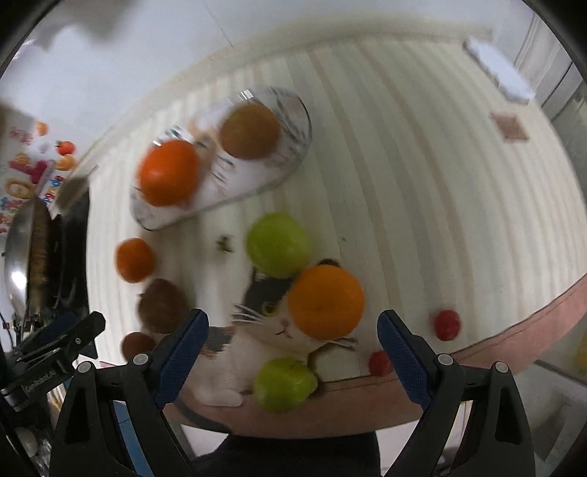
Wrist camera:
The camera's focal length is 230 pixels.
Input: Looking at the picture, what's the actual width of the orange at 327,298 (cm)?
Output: It's about 6.2 cm across.
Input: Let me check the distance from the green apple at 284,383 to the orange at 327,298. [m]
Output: About 0.086 m, straight-line.
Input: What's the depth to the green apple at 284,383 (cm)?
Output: Around 17.4 cm.
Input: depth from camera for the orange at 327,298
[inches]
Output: Depth: 6.7 in.
